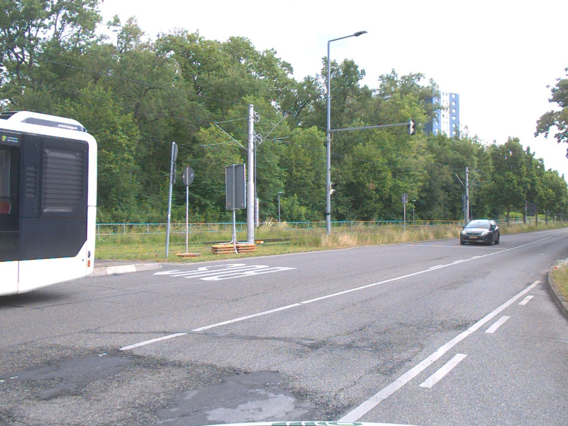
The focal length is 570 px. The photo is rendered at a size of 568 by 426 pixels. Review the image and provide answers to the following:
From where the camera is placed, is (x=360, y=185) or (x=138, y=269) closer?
(x=138, y=269)

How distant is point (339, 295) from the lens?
1142cm

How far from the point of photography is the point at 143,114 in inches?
2384

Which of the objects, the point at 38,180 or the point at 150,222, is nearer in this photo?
the point at 38,180

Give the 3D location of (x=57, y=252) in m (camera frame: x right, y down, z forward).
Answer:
(-3.88, 0.64, 9.84)

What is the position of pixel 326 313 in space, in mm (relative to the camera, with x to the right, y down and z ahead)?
(686, 1549, 9260)

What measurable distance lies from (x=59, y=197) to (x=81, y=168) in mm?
681

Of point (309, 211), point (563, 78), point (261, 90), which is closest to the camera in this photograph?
point (563, 78)

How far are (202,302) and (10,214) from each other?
11.5ft

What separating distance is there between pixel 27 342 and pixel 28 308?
2.77 m

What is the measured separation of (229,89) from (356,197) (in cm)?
2441

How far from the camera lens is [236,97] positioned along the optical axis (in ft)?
216

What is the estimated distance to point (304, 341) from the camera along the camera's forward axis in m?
7.04

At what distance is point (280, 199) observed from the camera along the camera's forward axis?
59352 millimetres

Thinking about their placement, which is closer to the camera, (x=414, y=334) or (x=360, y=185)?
(x=414, y=334)

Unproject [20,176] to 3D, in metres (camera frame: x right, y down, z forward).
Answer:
(-4.18, -0.55, 9.12)

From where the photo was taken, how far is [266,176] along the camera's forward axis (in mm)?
54894

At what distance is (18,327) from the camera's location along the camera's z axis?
7.85 metres

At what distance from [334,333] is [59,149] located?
5652mm

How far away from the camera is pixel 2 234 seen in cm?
888

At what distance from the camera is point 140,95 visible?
2215 inches

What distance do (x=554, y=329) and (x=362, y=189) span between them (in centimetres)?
6169

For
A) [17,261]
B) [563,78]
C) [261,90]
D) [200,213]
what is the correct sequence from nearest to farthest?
[17,261]
[563,78]
[200,213]
[261,90]
